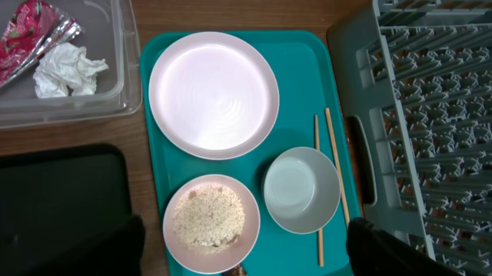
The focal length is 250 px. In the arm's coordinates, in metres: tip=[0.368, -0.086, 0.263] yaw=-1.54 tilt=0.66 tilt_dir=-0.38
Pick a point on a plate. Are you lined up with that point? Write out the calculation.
Plate: at (214, 98)
Where the gripper would land if it went straight down: (190, 188)
Error right in the image ≈ 0.030 m
Error up in the image ≈ 0.130 m
Image right, in the arm's axes = (cos(yaw), sin(yaw)) = (cos(-1.54), sin(-1.54)) = (0.031, -1.000)
Image up, in the arm's axes = (-sin(yaw), cos(yaw)) = (1.000, 0.031)
Move = error right × image right + error up × image up = 0.030 × (0.031, -1.000) + 0.130 × (1.000, 0.031) = (0.131, -0.026) m
Goal = tip + move = (0.368, -0.086) + (0.131, -0.026) = (0.499, -0.112) m
Length of the move = √(0.131² + (-0.026)²) = 0.134 m
Lined up (within 0.02 m)? 0.134 ≥ 0.02, so no
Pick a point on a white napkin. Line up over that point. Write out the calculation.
White napkin: at (65, 69)
Where the gripper would land if it went straight down: (190, 188)
Error right in the image ≈ -0.144 m
Error up in the image ≈ 0.133 m
Image right, in the arm's axes = (cos(yaw), sin(yaw)) = (cos(-1.54), sin(-1.54)) = (0.031, -1.000)
Image up, in the arm's axes = (-sin(yaw), cos(yaw)) = (1.000, 0.031)
Move = error right × image right + error up × image up = -0.144 × (0.031, -1.000) + 0.133 × (1.000, 0.031) = (0.129, 0.148) m
Goal = tip + move = (0.368, -0.086) + (0.129, 0.148) = (0.497, 0.062) m
Length of the move = √(0.129² + 0.148²) = 0.196 m
Lined up before the move (within 0.02 m)? 0.196 ≥ 0.02, so no
